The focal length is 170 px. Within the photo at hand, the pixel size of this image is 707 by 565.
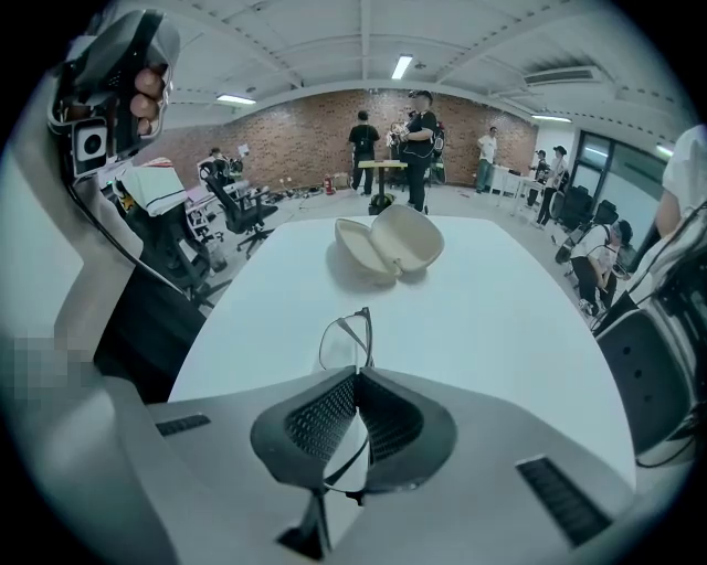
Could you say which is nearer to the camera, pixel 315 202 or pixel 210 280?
pixel 210 280

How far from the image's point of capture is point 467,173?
354.9cm

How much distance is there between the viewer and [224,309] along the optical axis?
22.0 centimetres

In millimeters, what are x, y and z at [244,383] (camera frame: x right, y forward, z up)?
(-119, 144, -103)

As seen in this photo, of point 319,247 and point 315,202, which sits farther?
point 315,202

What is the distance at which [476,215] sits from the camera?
7.654 ft

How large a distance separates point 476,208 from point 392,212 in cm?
346.9

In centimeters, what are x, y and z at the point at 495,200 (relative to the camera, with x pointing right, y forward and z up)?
(332.0, 307.5, 207.5)

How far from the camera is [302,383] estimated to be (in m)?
0.078

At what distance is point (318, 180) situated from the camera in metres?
3.996

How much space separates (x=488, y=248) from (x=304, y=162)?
5012 millimetres

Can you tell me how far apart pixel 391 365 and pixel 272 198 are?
190.34 inches

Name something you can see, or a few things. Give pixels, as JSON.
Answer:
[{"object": "glasses", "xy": [345, 340]}]

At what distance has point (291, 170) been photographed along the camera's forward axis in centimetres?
386.2

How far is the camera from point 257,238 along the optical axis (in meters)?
1.954

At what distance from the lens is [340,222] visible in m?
0.287

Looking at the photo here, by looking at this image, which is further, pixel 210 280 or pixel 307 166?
pixel 307 166

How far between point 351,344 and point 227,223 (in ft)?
7.248
